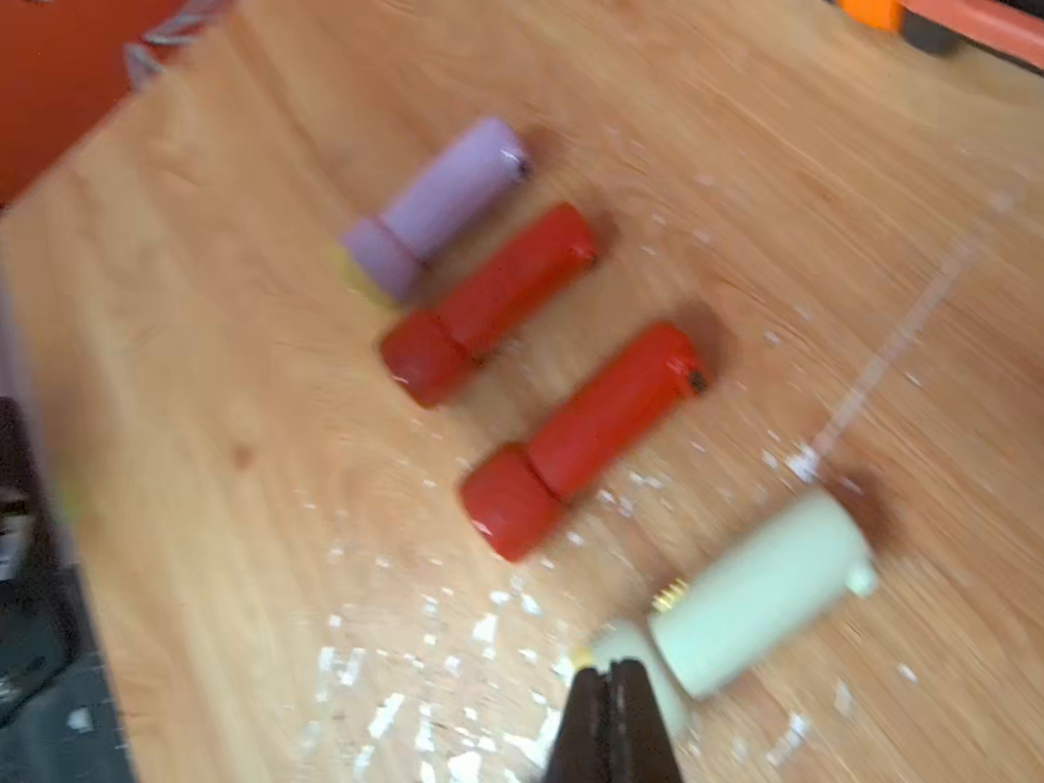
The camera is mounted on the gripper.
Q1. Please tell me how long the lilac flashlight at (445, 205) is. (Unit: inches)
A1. About 4.4 in

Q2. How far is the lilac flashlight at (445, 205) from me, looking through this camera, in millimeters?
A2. About 365 mm

